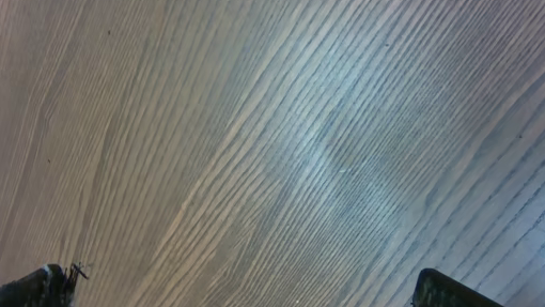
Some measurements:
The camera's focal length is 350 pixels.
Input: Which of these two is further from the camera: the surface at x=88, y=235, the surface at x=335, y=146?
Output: surface at x=88, y=235
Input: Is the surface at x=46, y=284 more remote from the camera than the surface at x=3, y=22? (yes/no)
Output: No.
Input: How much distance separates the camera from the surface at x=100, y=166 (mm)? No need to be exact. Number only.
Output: 372
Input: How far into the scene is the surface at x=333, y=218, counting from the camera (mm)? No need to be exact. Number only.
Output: 290
